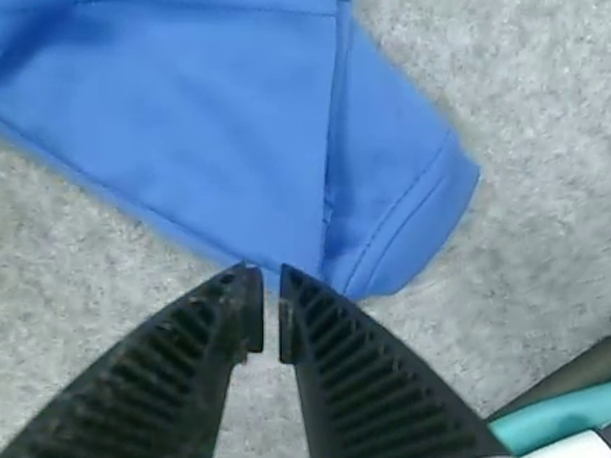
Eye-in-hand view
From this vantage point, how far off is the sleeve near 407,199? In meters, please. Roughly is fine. 0.22 m
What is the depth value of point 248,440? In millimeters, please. 264 mm
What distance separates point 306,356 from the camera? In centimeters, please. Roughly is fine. 11 cm
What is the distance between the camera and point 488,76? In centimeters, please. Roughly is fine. 23 cm
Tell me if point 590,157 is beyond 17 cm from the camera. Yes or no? Yes
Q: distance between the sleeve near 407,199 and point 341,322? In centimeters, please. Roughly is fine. 12 cm
